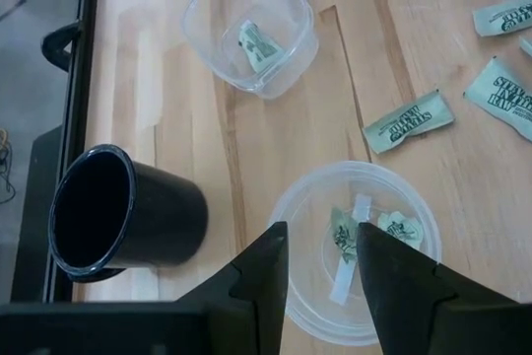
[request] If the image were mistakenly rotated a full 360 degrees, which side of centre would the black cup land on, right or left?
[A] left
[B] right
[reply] A
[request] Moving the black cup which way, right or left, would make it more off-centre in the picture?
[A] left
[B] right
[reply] A
